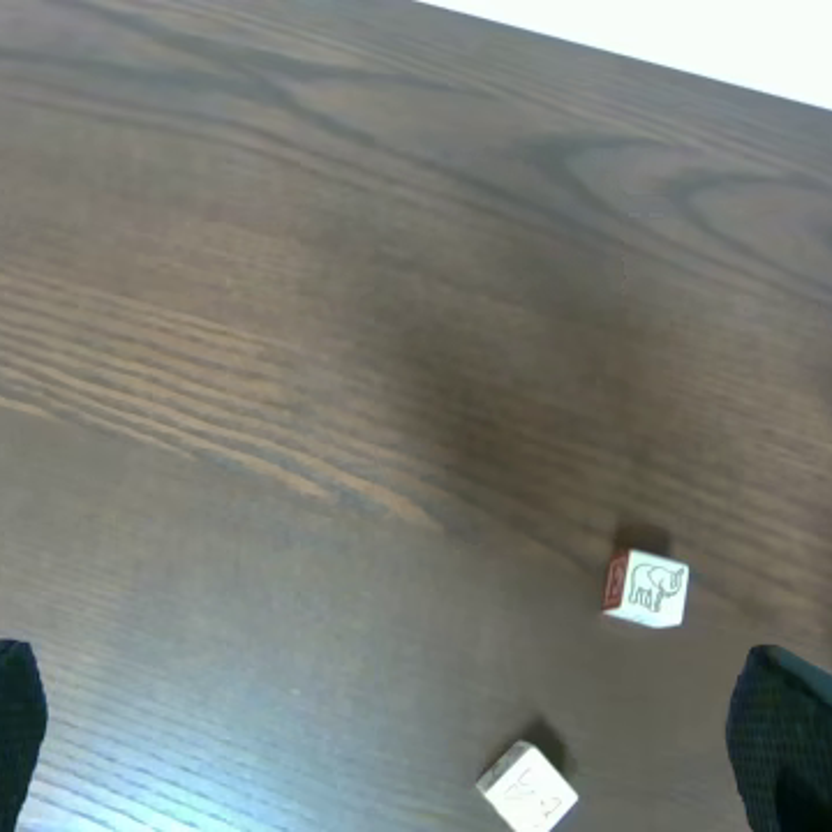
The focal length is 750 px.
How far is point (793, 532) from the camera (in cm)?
40.7
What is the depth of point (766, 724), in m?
0.087
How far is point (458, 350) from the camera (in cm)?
43.0
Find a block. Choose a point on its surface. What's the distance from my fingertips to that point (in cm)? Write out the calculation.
Where the fingertips would meet: at (371, 682), depth ≈ 9.5 cm
Block: at (643, 576), depth ≈ 36.5 cm
Forward = object depth - fingertip depth = 36.5 - 9.5 = 27.0 cm
Right of the fingertips ≈ 13.0 cm
Down from the fingertips ≈ 4.4 cm
Straight-line distance = sqrt(forward^2 + right^2 + down^2) = sqrt(27.0^2 + 13.0^2 + 4.4^2) = 30.3 cm
